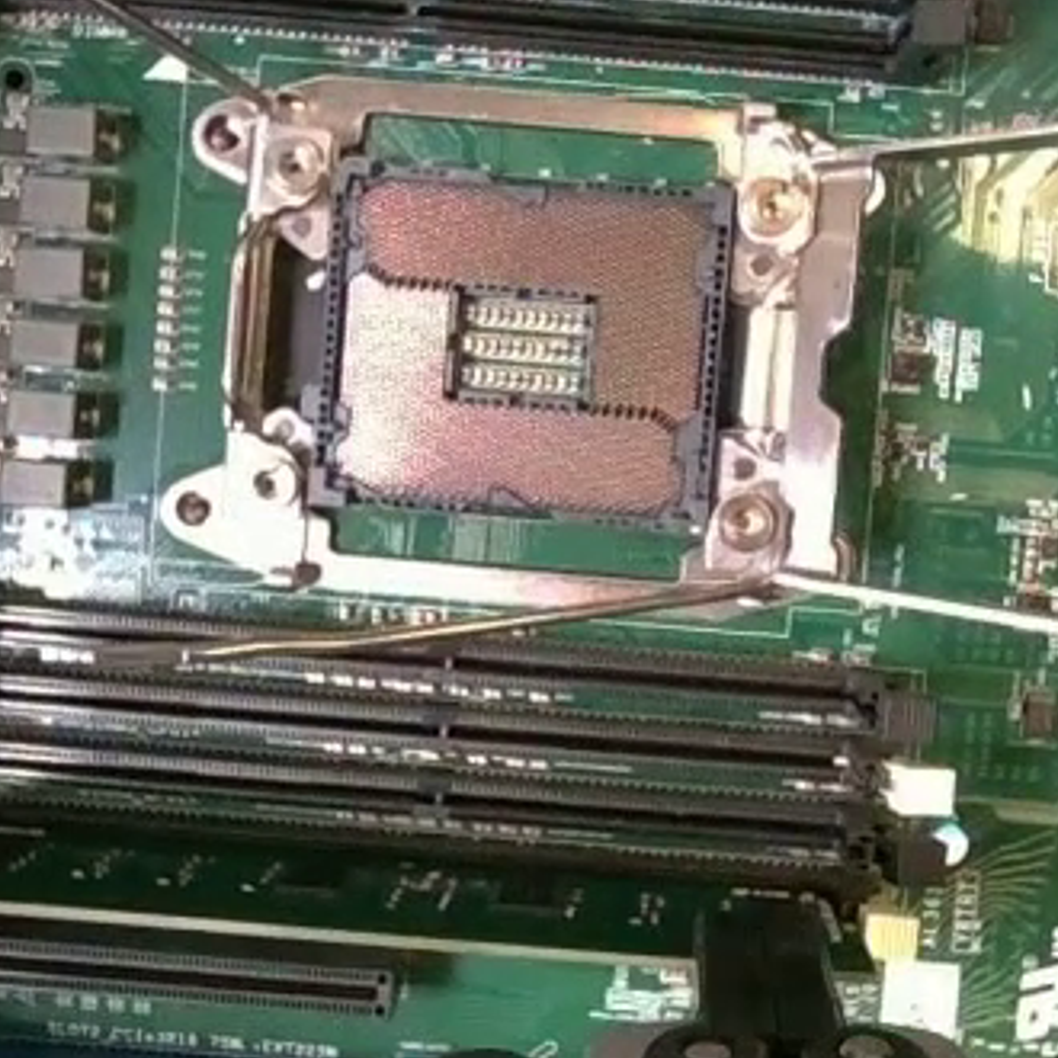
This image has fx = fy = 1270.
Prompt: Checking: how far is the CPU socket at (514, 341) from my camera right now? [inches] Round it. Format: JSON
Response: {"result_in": 7}

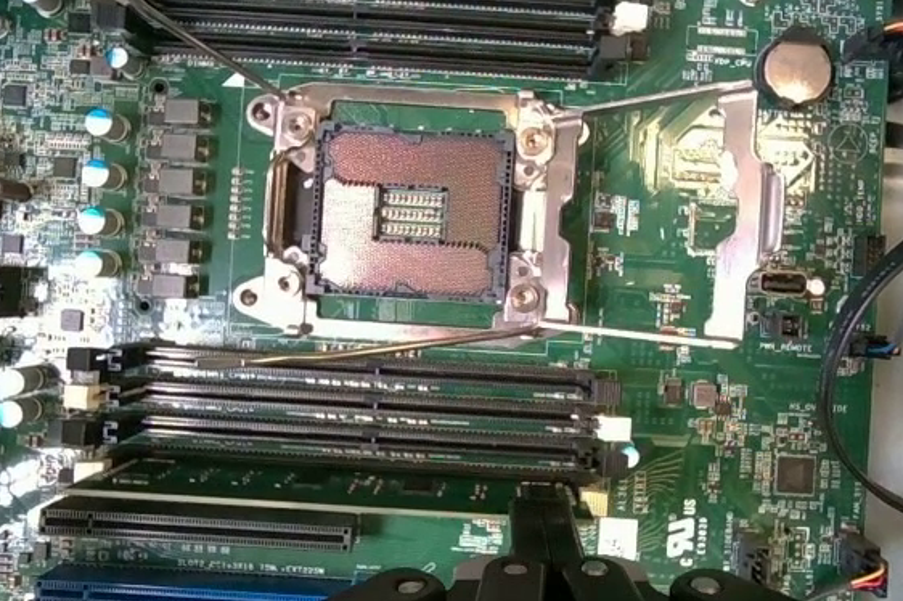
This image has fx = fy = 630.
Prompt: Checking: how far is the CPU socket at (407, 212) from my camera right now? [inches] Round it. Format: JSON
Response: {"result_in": 7}

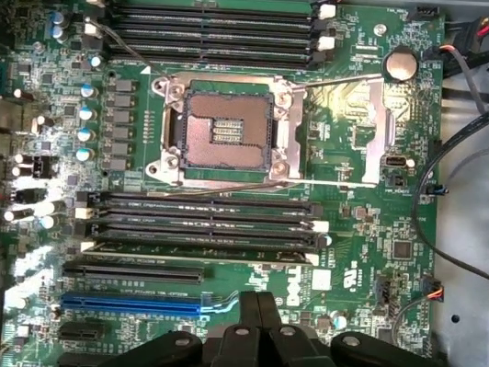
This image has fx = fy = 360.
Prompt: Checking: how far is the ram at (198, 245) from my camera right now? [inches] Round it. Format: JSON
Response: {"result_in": 9}

